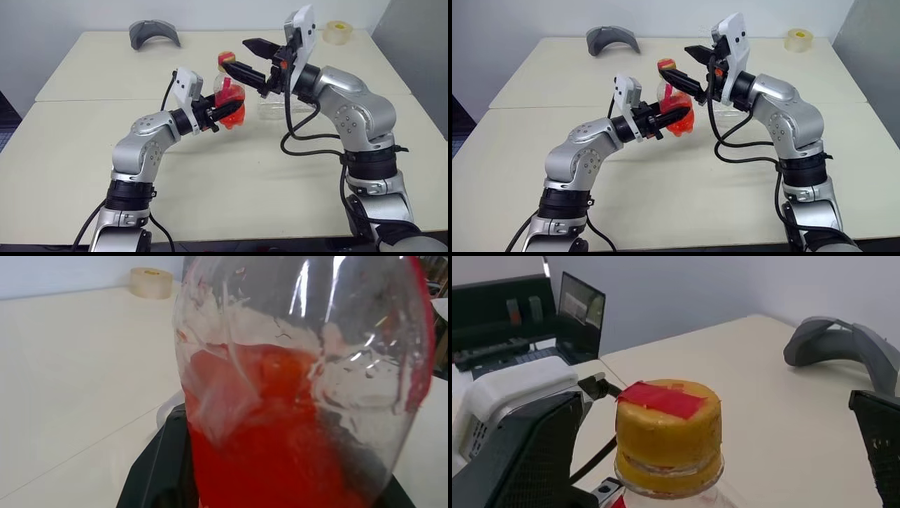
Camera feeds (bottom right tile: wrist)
Judging by eye, the yellow-and-red cap at (668, 427) is 0.09 m from the camera.
